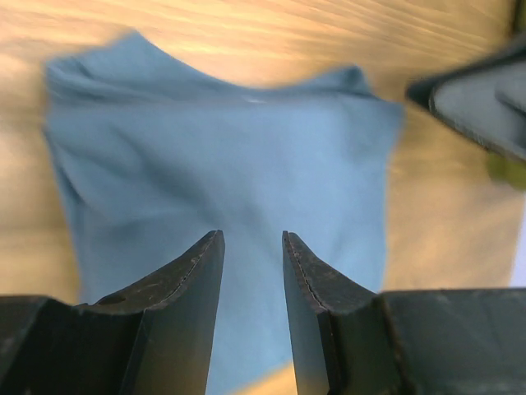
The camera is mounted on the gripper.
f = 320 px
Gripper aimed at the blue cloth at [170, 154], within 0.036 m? no
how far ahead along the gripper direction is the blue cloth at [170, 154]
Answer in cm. I'd say 5.8 cm.
